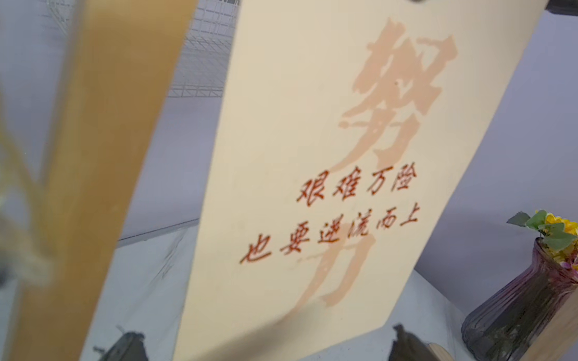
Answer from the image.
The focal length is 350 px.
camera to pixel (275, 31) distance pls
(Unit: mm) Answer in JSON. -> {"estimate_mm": 78}
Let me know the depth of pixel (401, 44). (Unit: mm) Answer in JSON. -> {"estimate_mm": 103}
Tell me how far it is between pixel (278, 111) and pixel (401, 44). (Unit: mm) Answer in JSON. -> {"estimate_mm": 44}
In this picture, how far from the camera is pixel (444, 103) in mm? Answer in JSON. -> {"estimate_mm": 133}
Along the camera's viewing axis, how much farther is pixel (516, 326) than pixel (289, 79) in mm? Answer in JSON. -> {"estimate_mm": 525}
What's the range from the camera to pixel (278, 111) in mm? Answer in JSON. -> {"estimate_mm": 90}
